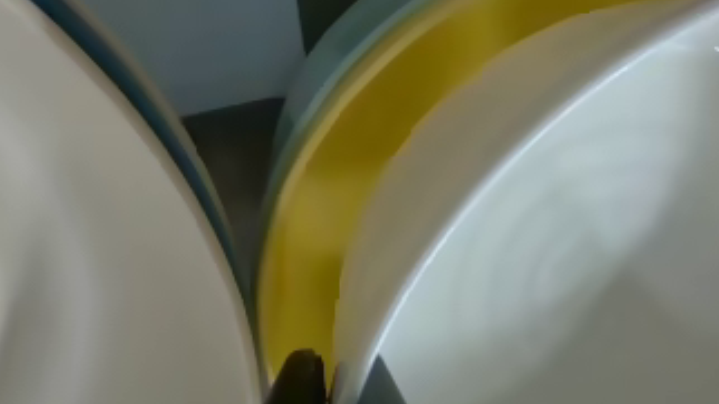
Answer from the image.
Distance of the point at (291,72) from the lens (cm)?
16.6

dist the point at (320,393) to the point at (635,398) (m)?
0.085

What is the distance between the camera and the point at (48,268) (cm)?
14.3

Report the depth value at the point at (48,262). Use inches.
5.6

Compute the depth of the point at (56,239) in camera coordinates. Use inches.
5.4

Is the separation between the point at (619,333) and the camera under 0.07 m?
nope

